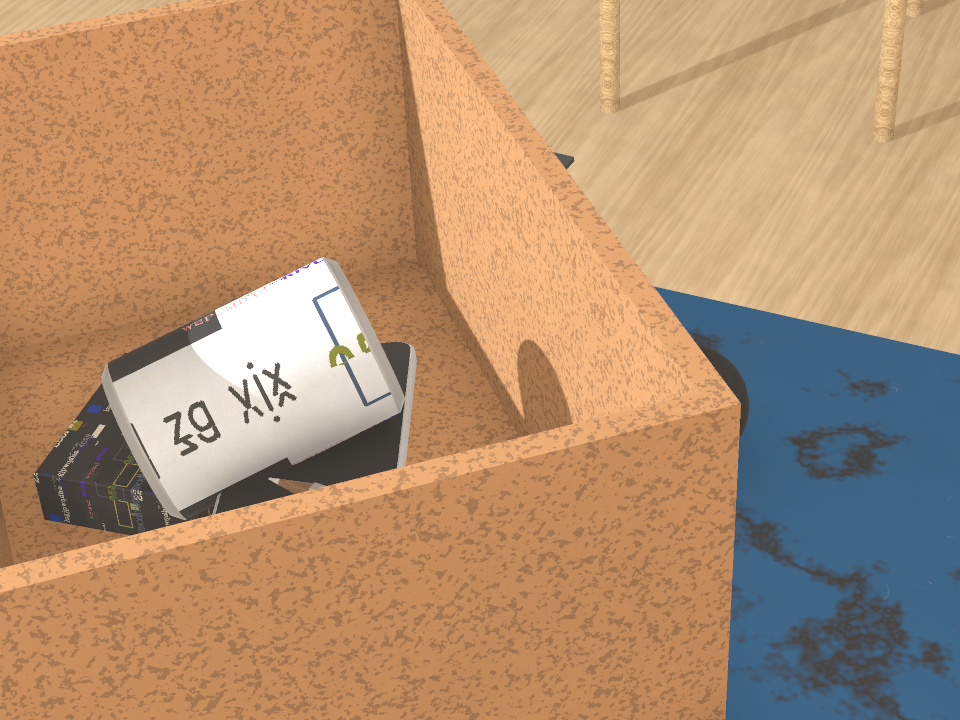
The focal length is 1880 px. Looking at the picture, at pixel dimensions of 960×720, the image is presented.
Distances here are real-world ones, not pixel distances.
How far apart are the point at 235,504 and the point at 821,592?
25.2 centimetres

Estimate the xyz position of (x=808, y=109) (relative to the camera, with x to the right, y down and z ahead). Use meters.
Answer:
(0.458, -0.349, 2.624)

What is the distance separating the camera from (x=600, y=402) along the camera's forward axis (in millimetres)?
751

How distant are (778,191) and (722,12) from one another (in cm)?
51.8

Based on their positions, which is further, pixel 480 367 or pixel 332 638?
pixel 480 367

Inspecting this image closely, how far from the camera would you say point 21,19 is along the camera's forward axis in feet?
9.706

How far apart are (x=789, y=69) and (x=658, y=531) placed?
2.152 m

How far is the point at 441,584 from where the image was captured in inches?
25.04

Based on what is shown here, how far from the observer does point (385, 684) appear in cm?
65.5

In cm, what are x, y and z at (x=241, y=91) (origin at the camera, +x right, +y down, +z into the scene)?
(-11.7, -13.2, 92.3)

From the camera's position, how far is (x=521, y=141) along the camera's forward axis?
0.779m

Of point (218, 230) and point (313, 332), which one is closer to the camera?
point (313, 332)

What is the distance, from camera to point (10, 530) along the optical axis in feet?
2.793

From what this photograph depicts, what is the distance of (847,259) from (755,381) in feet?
4.730

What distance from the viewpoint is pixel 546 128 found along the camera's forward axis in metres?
2.614

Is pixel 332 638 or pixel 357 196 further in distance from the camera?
pixel 357 196

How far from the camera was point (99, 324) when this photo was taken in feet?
3.190

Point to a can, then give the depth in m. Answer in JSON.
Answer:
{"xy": [252, 388], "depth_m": 0.763}
